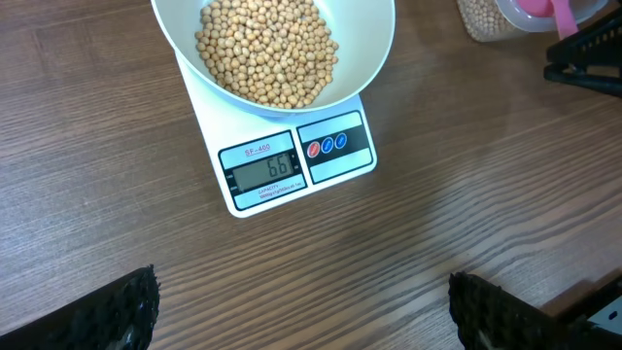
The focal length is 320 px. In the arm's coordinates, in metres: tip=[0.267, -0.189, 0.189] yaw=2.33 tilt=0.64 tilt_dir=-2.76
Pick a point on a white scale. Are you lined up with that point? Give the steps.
White scale: pixel (282, 157)
Where the gripper would land if lowered vertically: (252, 239)
Offset right in the picture ≈ 0.023 m
Offset up in the picture ≈ 0.075 m
Picture right, in the arm's axes = (cos(yaw), sin(yaw)) = (cos(2.33), sin(2.33)) = (-0.688, 0.725)
Picture up, in the arm's axes = (-sin(yaw), cos(yaw)) = (-0.725, -0.688)
Move = offset right × picture right + offset up × picture up = 0.023 × (-0.688, 0.725) + 0.075 × (-0.725, -0.688) = (-0.070, -0.035) m
New position = tip + move = (0.267, -0.189) + (-0.070, -0.035) = (0.197, -0.224) m
Length of the move = √((-0.070)² + (-0.035)²) = 0.078 m
Lined up (within 0.02 m)? 0.078 ≥ 0.02, so no
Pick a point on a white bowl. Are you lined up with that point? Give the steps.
White bowl: pixel (360, 18)
Where the gripper would land if lowered vertically: (252, 239)
Offset right in the picture ≈ 0.079 m
Offset up in the picture ≈ 0.187 m
Picture right, in the arm's axes = (cos(yaw), sin(yaw)) = (cos(2.33), sin(2.33)) = (-0.688, 0.725)
Picture up, in the arm's axes = (-sin(yaw), cos(yaw)) = (-0.725, -0.688)
Move = offset right × picture right + offset up × picture up = 0.079 × (-0.688, 0.725) + 0.187 × (-0.725, -0.688) = (-0.190, -0.071) m
New position = tip + move = (0.267, -0.189) + (-0.190, -0.071) = (0.077, -0.260) m
Length of the move = √((-0.190)² + (-0.071)²) = 0.203 m
Lined up (within 0.02 m)? 0.203 ≥ 0.02, so no
